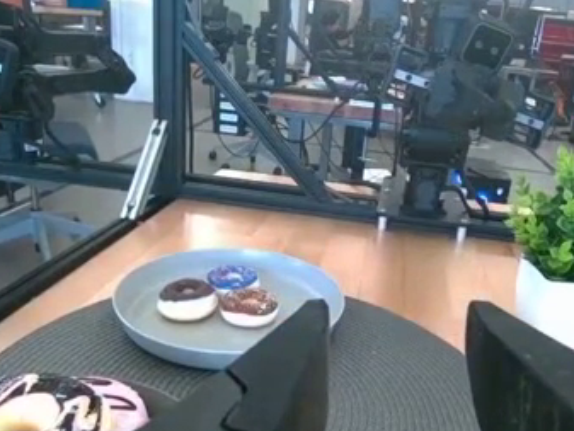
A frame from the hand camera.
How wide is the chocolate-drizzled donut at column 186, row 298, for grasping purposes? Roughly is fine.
The chocolate-drizzled donut at column 186, row 298: about 5 centimeters.
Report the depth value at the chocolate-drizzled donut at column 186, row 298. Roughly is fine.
Close to 46 centimeters.
